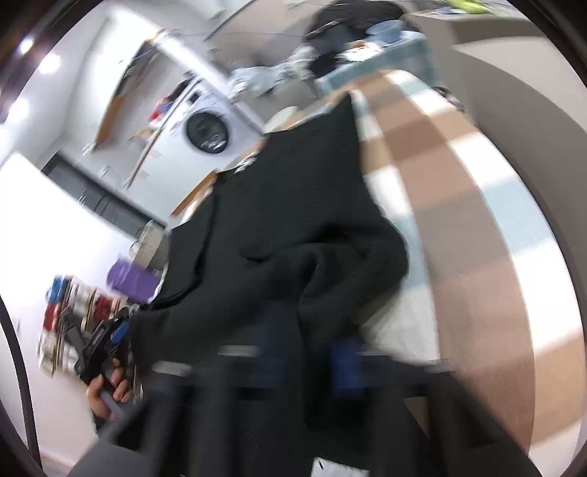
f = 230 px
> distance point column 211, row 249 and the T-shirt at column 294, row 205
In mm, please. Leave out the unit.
167
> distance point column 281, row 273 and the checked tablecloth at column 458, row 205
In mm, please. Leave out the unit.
170
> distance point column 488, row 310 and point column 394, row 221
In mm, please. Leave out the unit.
112
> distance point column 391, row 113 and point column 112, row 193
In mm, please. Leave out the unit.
3137
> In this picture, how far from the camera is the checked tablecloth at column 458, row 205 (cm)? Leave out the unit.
15.3
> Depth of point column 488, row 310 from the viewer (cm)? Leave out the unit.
10.9
